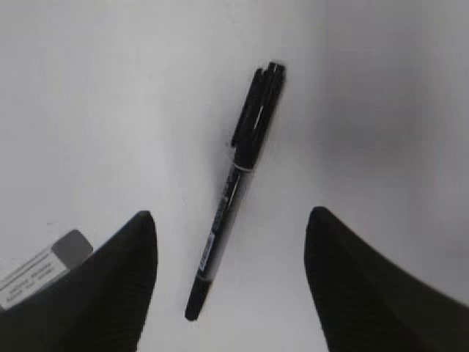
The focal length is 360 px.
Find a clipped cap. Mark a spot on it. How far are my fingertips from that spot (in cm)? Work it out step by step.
Where the fingertips would meet: at (232, 238), depth ≈ 12.1 cm
Clipped cap: at (255, 132), depth ≈ 16.4 cm
Forward = object depth − fingertip depth = 16.4 − 12.1 = 4.3 cm
Right of the fingertips ≈ 1.0 cm
Down from the fingertips ≈ -3.9 cm
Distance = √(forward² + right² + down²) = √(4.3² + 1.0² + (-3.9)²) = 5.9 cm
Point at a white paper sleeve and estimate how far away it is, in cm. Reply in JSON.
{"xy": [45, 265], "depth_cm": 18.1}
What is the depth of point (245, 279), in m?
0.195
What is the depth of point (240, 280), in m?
0.195
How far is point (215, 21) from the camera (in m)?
0.161
